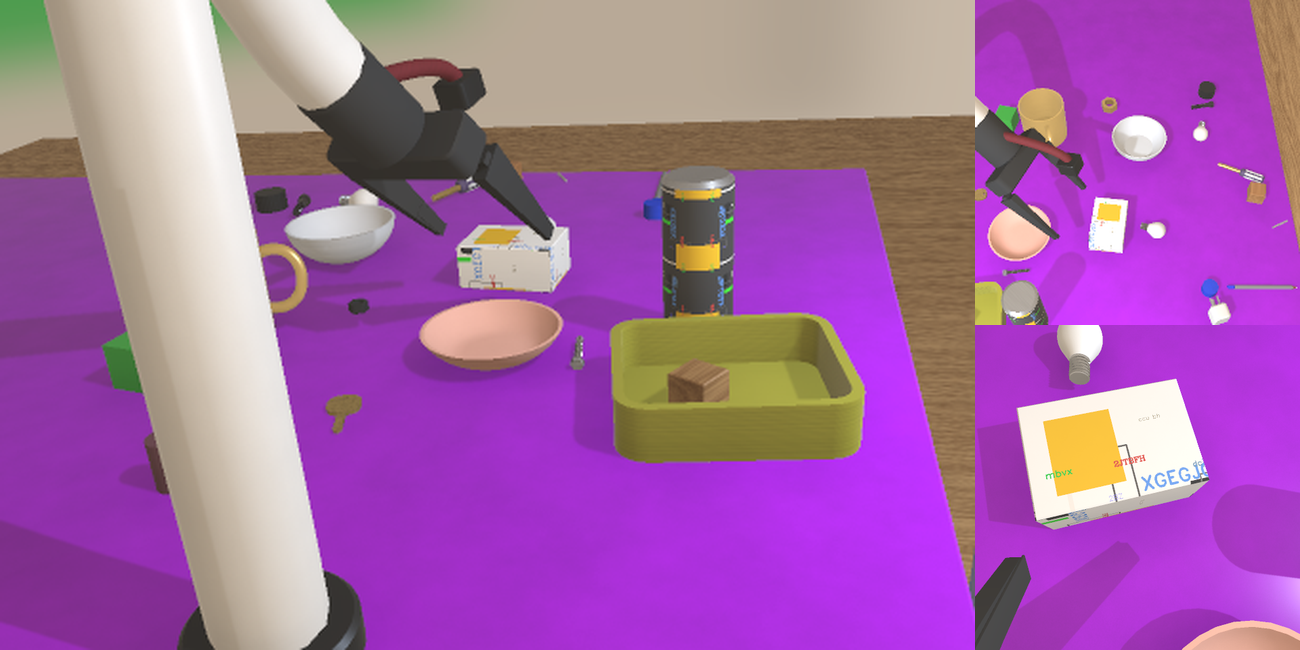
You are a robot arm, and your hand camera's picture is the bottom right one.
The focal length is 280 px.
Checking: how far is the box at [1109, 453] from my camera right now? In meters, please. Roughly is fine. 0.14 m or so.
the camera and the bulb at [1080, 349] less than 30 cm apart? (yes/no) Yes.
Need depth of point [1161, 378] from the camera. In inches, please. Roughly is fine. Looks like 8 in.
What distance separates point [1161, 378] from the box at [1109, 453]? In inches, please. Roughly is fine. Around 4 in.
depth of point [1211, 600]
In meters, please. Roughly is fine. 0.17 m, roughly.
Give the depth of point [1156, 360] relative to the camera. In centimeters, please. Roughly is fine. It's 21 cm away.
